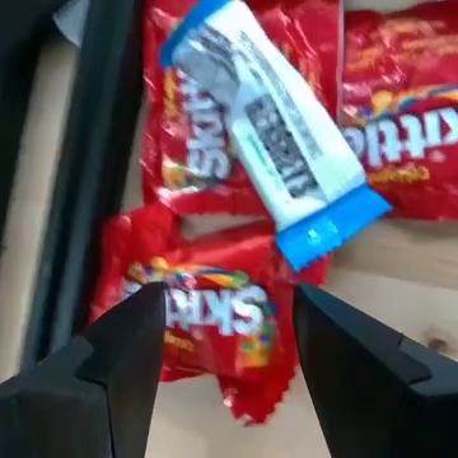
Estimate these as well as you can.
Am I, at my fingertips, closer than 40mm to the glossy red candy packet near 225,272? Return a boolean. true
